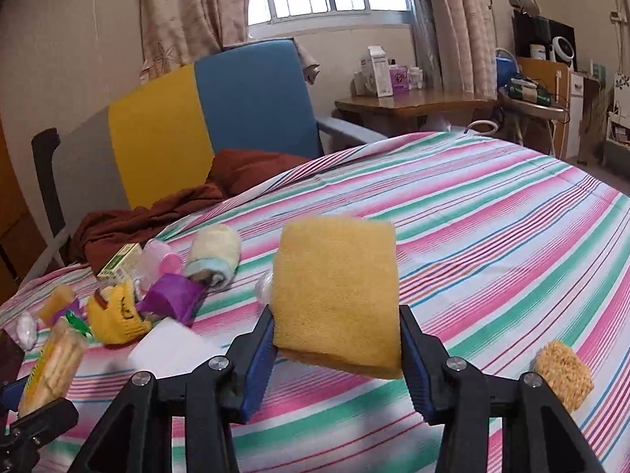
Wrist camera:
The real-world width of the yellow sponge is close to 2in.
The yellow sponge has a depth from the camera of 4in.
